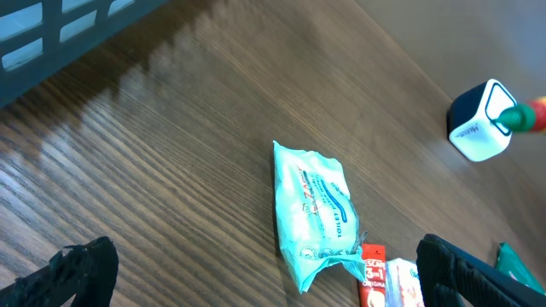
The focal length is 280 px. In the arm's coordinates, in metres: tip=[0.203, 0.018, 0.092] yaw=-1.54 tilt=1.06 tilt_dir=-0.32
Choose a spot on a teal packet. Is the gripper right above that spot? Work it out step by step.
Teal packet: pixel (321, 240)
Spot straight below the gripper: (182, 276)
Error right in the image ≈ 0.086 m
Error up in the image ≈ 0.027 m
Image right, in the arm's axes = (cos(yaw), sin(yaw)) = (cos(-1.54), sin(-1.54)) = (0.031, -1.000)
Image up, in the arm's axes = (-sin(yaw), cos(yaw)) = (1.000, 0.031)
Move = error right * image right + error up * image up = 0.086 * (0.031, -1.000) + 0.027 * (1.000, 0.031) = (0.030, -0.085) m
Goal = tip + move = (0.203, 0.018) + (0.030, -0.085) = (0.233, -0.067) m
Distance to move = sqrt(0.030^2 + (-0.085)^2) = 0.090 m
Lined up (within 0.02 m)? 0.090 >= 0.02, so no
